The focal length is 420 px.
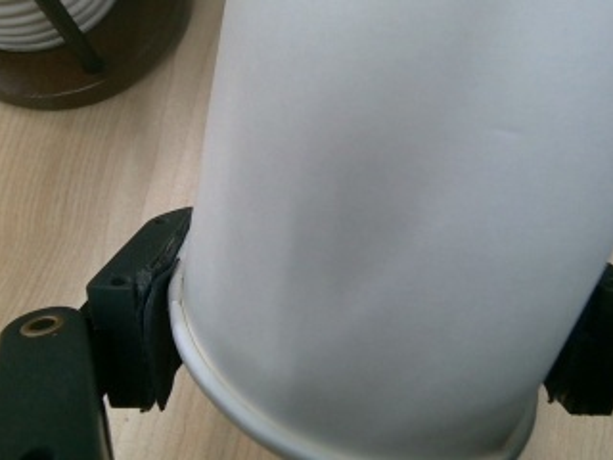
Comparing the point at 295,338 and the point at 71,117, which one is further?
the point at 71,117

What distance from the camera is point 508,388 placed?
0.062 m

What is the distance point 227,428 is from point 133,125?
0.125m

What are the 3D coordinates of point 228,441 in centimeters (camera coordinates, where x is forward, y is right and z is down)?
(15.2, -2.9, 7.8)

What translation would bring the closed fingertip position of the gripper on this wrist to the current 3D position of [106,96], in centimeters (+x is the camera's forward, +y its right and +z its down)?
(5.5, -9.0, -6.2)

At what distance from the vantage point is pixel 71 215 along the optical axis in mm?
161

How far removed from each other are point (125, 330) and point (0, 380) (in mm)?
19

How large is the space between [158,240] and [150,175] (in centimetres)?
9.2

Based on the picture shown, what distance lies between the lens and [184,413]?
0.498ft

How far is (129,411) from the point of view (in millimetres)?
150

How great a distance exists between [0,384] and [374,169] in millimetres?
56

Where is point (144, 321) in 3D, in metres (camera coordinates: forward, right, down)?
(0.072, -0.028, 0.016)

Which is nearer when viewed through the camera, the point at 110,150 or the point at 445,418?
the point at 445,418

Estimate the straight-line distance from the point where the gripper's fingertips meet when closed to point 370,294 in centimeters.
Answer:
6.0

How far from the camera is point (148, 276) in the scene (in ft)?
0.241

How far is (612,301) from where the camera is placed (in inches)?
2.67

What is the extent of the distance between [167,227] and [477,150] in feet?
0.215

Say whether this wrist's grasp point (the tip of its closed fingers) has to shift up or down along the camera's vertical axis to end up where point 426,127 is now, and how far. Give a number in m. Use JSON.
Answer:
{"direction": "up", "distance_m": 0.019}

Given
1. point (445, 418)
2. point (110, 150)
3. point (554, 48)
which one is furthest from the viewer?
point (110, 150)

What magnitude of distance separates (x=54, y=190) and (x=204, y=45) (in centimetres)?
8.6

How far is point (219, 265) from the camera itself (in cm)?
6.2

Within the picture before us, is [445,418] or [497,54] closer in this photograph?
[497,54]

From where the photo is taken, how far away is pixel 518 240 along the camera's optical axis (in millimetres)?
51

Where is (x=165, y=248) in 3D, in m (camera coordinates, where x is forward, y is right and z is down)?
(0.081, -0.028, 0.004)

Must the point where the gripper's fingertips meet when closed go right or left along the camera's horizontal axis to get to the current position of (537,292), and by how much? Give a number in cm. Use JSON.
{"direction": "right", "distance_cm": 2.3}

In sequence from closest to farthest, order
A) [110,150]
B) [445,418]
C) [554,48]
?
[554,48], [445,418], [110,150]

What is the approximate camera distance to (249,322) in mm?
61
